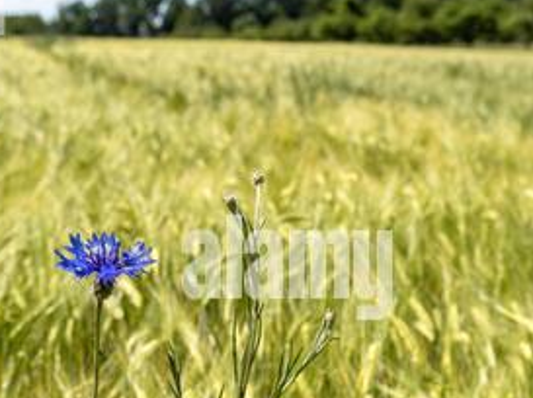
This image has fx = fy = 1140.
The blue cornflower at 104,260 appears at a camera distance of 449 mm.
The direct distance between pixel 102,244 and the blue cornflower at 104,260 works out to 7 mm.
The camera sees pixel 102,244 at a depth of 451 mm.
